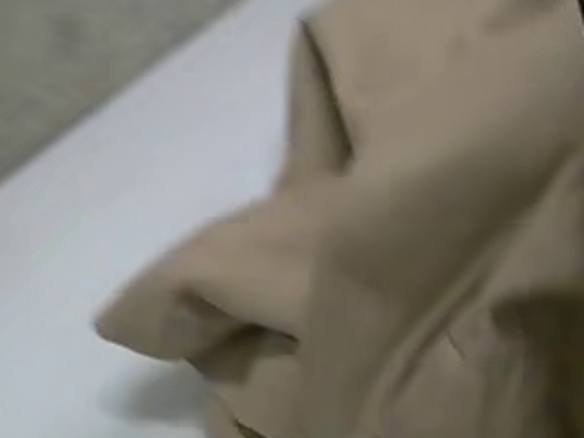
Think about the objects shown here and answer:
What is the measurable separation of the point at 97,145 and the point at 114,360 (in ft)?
0.964

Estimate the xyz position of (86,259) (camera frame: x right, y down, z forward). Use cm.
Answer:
(-12.4, 2.4, 51.3)

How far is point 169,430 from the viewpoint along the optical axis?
1.202 ft

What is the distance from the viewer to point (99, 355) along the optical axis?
0.427 metres

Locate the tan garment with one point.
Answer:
(534, 388)

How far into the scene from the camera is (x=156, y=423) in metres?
0.372

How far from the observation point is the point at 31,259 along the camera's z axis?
54.7cm

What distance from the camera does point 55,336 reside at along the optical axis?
1.501 feet

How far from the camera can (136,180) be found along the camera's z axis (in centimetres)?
58.1

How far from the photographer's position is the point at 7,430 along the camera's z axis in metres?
0.406

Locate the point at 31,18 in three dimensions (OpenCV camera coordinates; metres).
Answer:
(-0.217, -0.167, 0.702)

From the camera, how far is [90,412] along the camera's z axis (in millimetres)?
395
